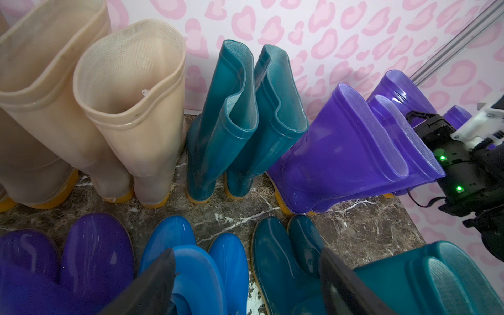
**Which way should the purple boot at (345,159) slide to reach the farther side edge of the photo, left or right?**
left

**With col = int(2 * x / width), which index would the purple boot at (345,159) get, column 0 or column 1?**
column 1

